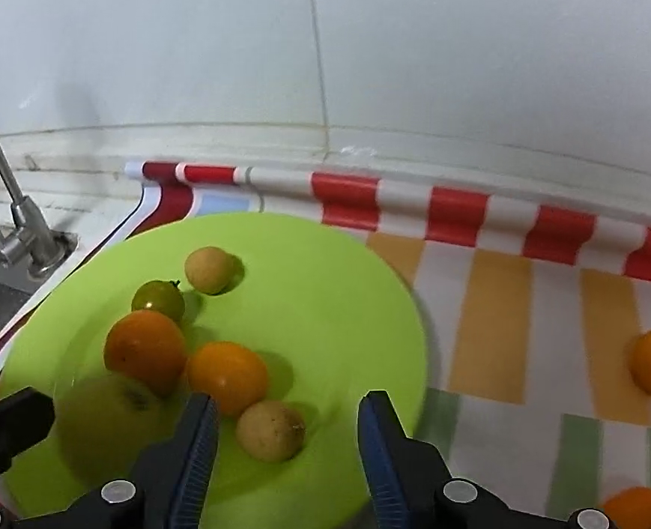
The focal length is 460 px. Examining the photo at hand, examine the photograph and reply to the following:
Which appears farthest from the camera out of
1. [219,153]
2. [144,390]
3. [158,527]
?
[219,153]

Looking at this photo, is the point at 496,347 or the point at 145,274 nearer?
the point at 496,347

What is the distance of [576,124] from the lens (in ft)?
0.761

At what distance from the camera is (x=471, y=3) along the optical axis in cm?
21.0

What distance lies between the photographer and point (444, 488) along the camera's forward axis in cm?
7.8

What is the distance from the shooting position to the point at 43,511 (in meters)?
0.145

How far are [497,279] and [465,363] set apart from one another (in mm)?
66

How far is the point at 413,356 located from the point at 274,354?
0.225 ft

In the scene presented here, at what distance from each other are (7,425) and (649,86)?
325 millimetres

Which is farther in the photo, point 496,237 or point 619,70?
point 496,237

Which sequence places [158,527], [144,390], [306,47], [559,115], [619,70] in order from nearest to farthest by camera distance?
[158,527]
[144,390]
[619,70]
[559,115]
[306,47]

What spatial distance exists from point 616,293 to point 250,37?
0.900 ft

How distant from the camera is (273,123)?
0.987 feet

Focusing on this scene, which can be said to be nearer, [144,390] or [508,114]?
[144,390]

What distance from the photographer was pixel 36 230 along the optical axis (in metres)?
0.312

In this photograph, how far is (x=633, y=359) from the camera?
0.194m

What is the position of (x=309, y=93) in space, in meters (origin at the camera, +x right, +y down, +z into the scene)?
(-0.009, -0.108, 0.279)

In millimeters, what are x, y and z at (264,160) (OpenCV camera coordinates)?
(-40, -70, 302)

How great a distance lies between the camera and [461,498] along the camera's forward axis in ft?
0.245

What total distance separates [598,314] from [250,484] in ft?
0.675

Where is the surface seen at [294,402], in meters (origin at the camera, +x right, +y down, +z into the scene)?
(-0.013, 0.062, 0.201)

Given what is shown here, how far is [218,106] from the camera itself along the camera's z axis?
30.4 centimetres

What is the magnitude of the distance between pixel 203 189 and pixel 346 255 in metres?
0.132
